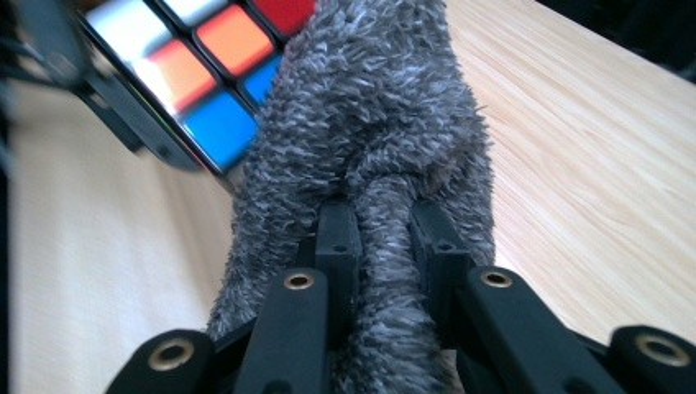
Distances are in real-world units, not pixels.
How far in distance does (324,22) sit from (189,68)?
59 millimetres

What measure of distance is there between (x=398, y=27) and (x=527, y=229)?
19.5 centimetres

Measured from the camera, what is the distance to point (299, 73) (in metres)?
0.094

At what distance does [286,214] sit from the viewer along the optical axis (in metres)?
0.097

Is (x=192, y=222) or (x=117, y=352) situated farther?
(x=192, y=222)

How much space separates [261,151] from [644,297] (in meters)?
0.244

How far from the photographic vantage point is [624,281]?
21.9 centimetres

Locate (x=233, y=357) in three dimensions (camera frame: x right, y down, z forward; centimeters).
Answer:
(-2.1, 2.9, 6.5)

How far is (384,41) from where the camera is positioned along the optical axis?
91 millimetres

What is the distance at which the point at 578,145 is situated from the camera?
299mm

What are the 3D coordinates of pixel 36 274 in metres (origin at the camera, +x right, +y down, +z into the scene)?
(-0.169, 0.042, 0.193)

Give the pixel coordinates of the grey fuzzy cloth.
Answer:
(378,130)

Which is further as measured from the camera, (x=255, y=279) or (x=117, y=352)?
(x=117, y=352)

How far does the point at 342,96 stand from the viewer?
90 millimetres

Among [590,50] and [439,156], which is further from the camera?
[590,50]

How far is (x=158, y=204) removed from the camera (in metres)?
0.228

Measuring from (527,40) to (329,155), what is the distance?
419 mm

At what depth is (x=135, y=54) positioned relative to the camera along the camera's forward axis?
0.118 metres
